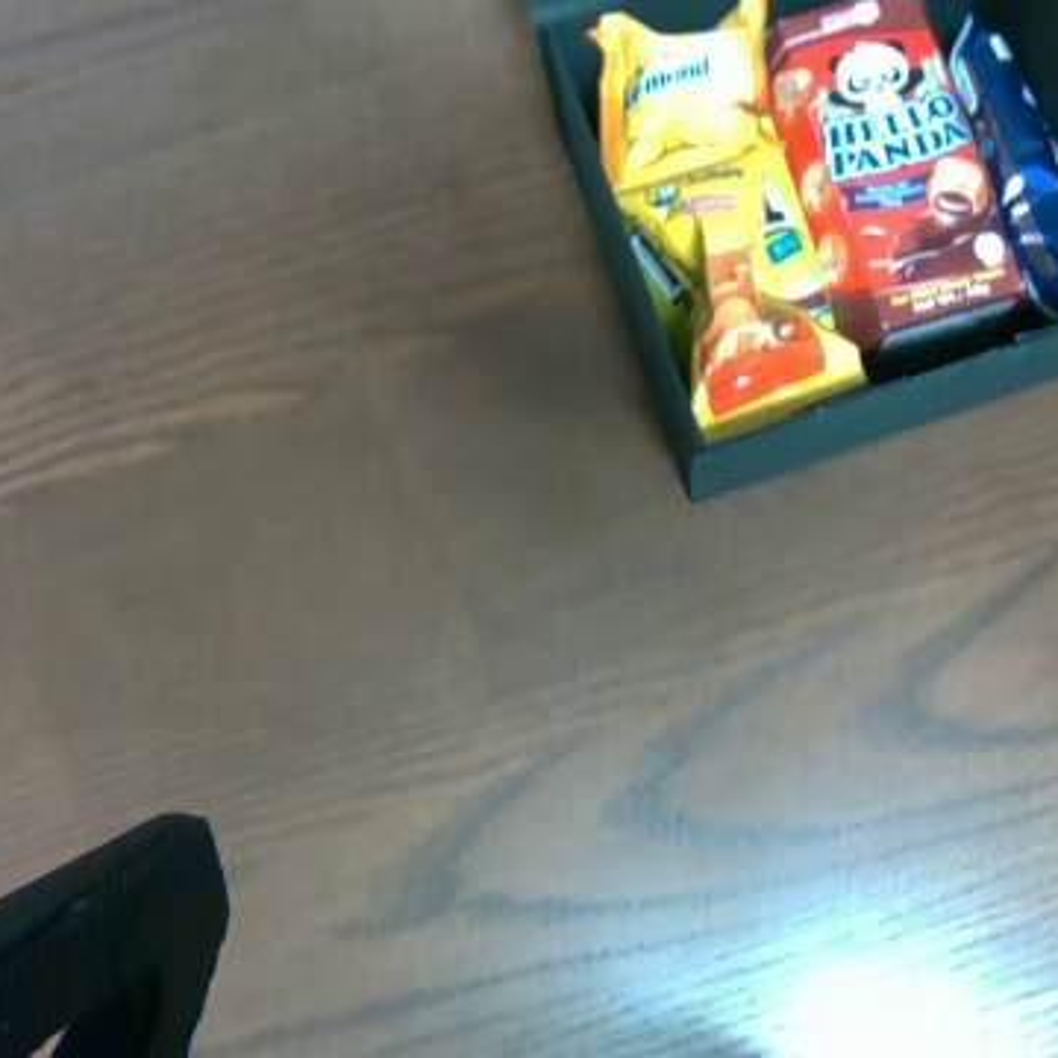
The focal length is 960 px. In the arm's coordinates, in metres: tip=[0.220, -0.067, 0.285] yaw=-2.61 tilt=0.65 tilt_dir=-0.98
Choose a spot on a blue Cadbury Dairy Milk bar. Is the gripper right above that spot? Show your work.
Blue Cadbury Dairy Milk bar: pixel (1044, 210)
Going straight down, the gripper lands at: (677, 757)
Offset right in the image: about 0.145 m
Offset up in the image: about 0.215 m
Image right, in the arm's axes = (cos(yaw), sin(yaw)) = (cos(-2.61), sin(-2.61)) = (-0.862, -0.507)
Image up, in the arm's axes = (-sin(yaw), cos(yaw)) = (0.507, -0.862)
Move = offset right * image right + offset up * image up = 0.145 * (-0.862, -0.507) + 0.215 * (0.507, -0.862) = (-0.016, -0.259) m
Target = tip + move = (0.220, -0.067) + (-0.016, -0.259) = (0.204, -0.326) m
Length of the move = sqrt((-0.016)^2 + (-0.259)^2) = 0.259 m
Lined up (within 0.02 m)? 0.259 >= 0.02, so no
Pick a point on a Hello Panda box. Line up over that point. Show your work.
Hello Panda box: pixel (868, 116)
Going straight down, the gripper lands at: (677, 757)
Offset right in the image: about 0.074 m
Offset up in the image: about 0.251 m
Image right, in the arm's axes = (cos(yaw), sin(yaw)) = (cos(-2.61), sin(-2.61)) = (-0.862, -0.507)
Image up, in the arm's axes = (-sin(yaw), cos(yaw)) = (0.507, -0.862)
Move = offset right * image right + offset up * image up = 0.074 * (-0.862, -0.507) + 0.251 * (0.507, -0.862) = (0.063, -0.254) m
Target = tip + move = (0.220, -0.067) + (0.063, -0.254) = (0.283, -0.321) m
Length of the move = sqrt(0.063^2 + (-0.254)^2) = 0.262 m
Already lined up (within 0.02 m)? 0.262 >= 0.02, so no
